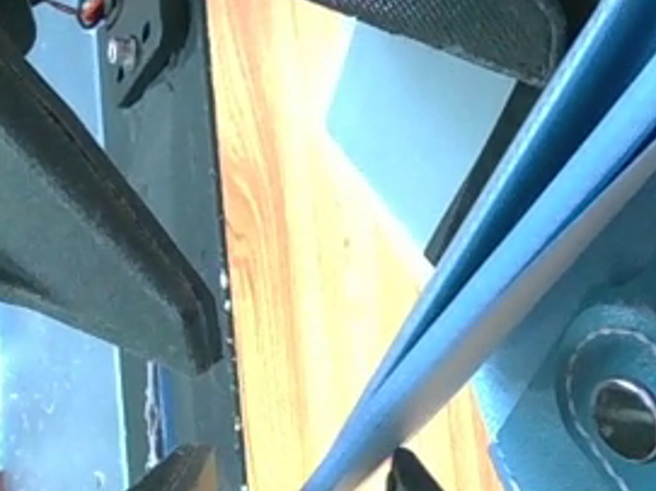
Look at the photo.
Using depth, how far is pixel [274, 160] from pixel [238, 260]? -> 1.5 inches.
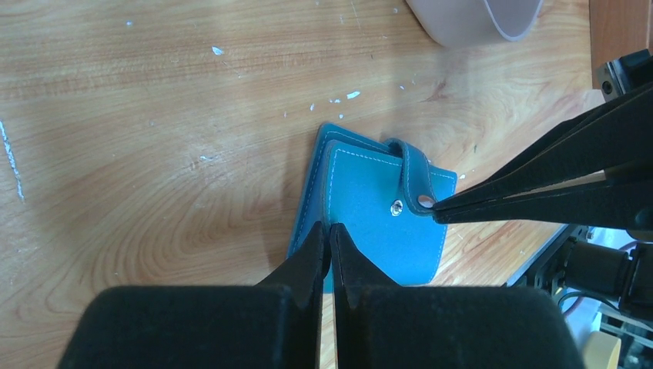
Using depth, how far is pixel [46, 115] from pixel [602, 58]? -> 20.3 inches.
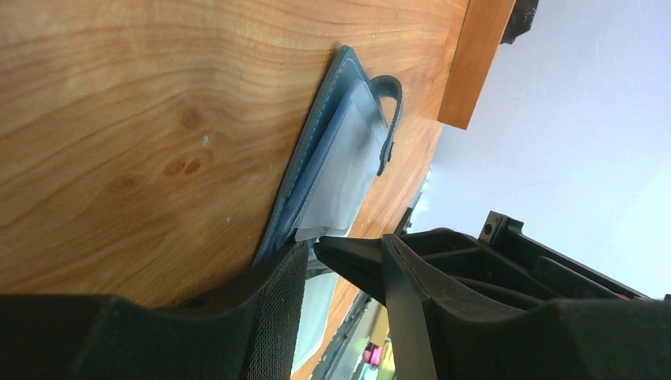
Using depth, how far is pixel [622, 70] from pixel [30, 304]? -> 33.1 inches.
